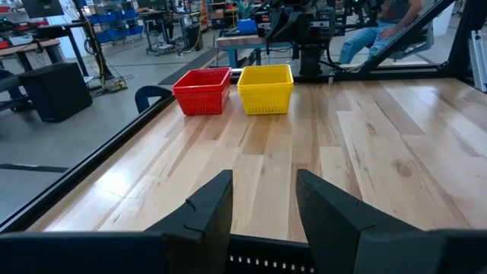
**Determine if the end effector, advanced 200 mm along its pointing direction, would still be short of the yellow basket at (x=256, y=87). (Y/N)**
Y.

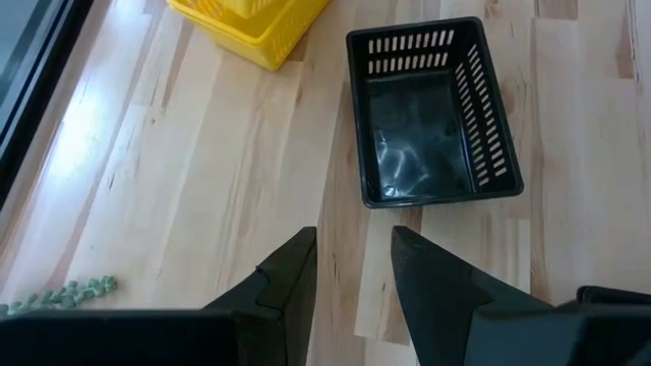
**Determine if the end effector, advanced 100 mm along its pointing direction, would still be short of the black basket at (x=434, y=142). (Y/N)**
Y.

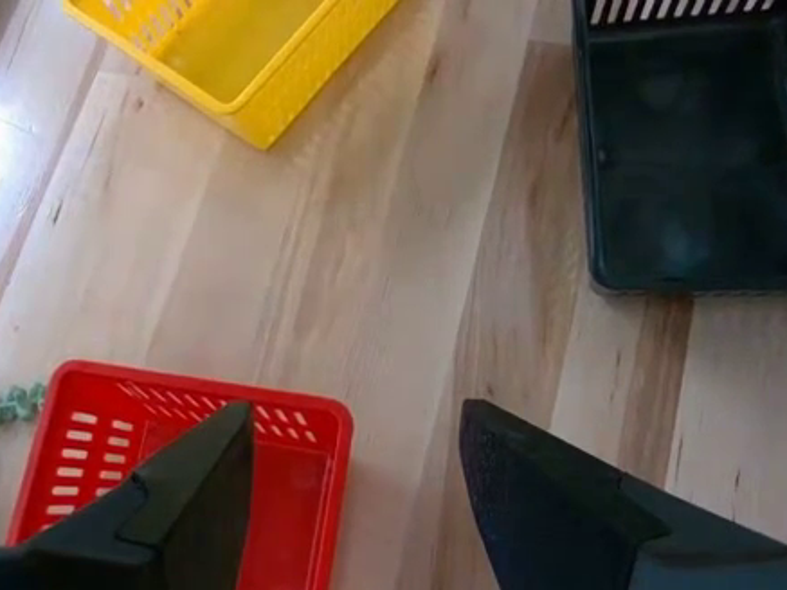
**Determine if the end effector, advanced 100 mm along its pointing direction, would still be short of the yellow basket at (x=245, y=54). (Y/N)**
Y.

